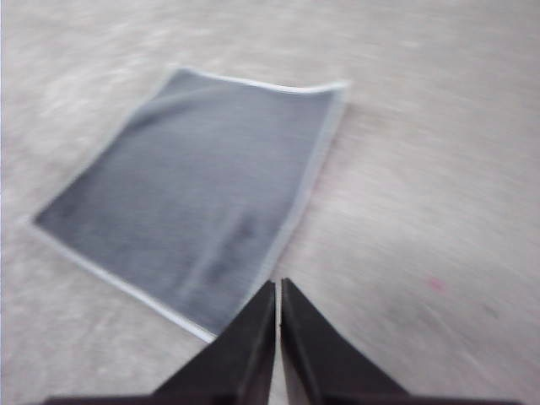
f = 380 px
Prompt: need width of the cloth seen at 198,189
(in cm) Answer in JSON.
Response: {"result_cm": 25.7}

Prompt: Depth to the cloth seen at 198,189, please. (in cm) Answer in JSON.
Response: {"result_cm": 35.3}

